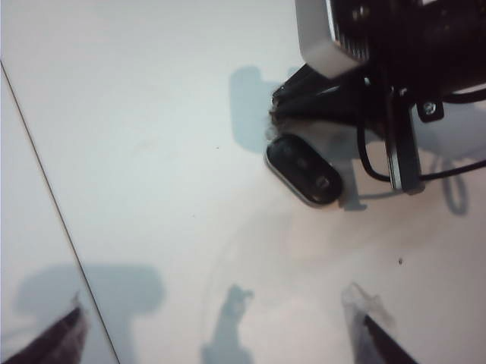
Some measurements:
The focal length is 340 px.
Are you pointing at the fob at [292, 159] closely enough that the miss is under 2.9 centimeters?

no

gripper pushed 29 centimeters where it points... still short of the fob at [292, 159]?

no

